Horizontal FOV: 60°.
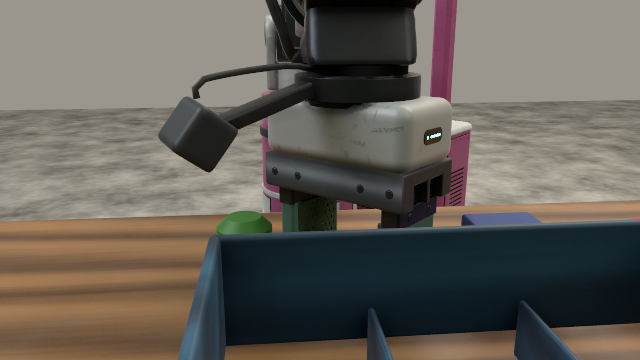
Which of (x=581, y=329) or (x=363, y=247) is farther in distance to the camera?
(x=581, y=329)

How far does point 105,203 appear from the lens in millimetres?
2999

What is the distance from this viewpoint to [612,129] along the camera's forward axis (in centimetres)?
503.6

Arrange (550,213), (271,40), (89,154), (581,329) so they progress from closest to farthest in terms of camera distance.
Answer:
1. (581,329)
2. (550,213)
3. (271,40)
4. (89,154)

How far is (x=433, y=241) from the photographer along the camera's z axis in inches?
9.02

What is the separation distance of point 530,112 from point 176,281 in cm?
616.8

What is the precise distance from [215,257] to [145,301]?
0.16 metres

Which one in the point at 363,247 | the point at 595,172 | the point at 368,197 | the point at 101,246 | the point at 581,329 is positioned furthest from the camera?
the point at 595,172

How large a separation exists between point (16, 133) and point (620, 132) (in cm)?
537.3

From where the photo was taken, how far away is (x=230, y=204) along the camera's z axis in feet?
9.77

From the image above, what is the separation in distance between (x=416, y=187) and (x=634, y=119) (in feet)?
20.15

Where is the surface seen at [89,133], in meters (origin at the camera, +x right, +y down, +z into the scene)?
(-2.050, -0.414, 4.904)

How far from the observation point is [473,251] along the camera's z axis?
0.762ft

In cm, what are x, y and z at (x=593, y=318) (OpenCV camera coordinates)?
(12.3, 6.2, 24.7)

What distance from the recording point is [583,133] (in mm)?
4858

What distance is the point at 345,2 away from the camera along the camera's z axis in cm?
27.6

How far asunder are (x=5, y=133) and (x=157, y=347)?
17.671ft

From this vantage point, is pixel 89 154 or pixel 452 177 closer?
pixel 452 177

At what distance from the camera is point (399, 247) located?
22.8 cm

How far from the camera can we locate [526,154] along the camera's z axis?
4.09 metres

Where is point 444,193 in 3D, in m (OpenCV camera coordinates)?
(0.069, 0.007, 0.305)

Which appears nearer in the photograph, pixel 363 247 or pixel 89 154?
pixel 363 247

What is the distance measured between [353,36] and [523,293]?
0.15 metres
